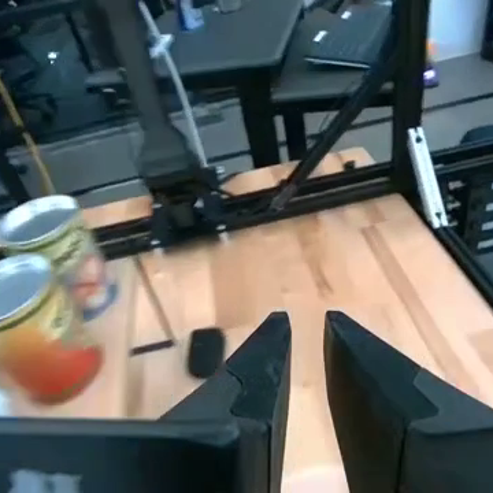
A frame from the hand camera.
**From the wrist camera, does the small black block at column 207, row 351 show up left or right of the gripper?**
Left

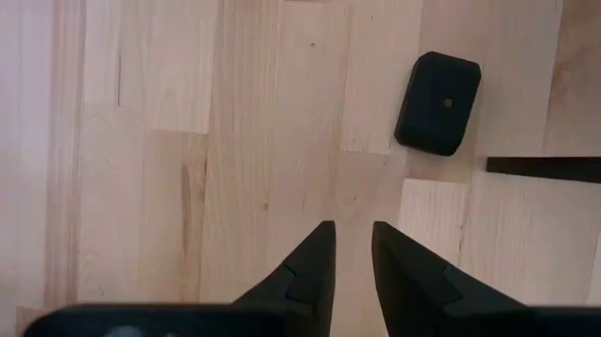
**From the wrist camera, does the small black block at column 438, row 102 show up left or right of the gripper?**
Right

